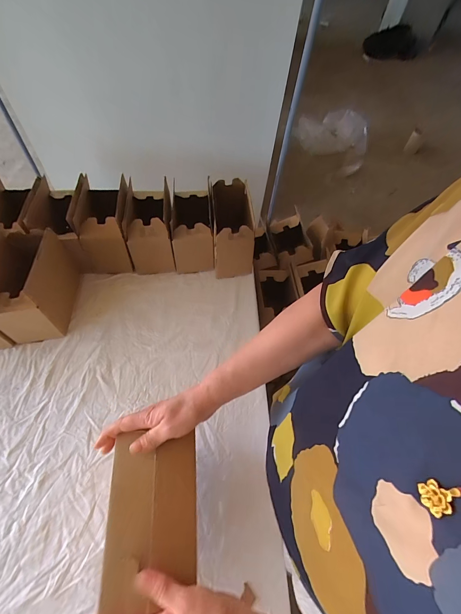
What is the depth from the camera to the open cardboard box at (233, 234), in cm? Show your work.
Edges: (232, 180), (237, 277)
Real span across the view ≈ 27.8 cm
Apparent span = √((237 − 232)² + (277 − 180)²) = 97 px
Focal length ≈ 300 px
Depth = focal length × real span / apparent span = 300 × 27.8 / 97 = 86.0 cm
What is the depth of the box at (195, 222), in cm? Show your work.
Edges: (174, 183), (178, 273)
Real span across the view ≈ 26.3 cm
Apparent span = √((178 − 174)² + (273 − 183)²) = 90 px
Depth = focal length × real span / apparent span = 300 × 26.3 / 90 = 87.7 cm
